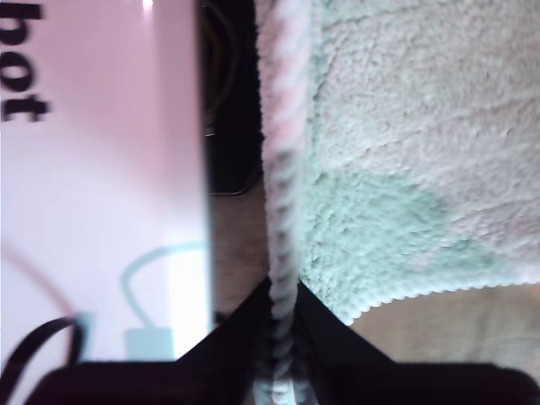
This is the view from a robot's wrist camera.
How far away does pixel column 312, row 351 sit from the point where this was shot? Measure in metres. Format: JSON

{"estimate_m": 0.083}

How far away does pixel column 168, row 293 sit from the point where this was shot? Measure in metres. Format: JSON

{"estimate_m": 0.182}

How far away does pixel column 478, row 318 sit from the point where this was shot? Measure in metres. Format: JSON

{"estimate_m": 0.187}

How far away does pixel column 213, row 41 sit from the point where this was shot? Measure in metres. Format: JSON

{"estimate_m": 0.156}

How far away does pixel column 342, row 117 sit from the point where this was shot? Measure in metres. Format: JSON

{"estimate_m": 0.161}

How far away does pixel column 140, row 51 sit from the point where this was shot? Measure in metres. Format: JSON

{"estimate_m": 0.154}

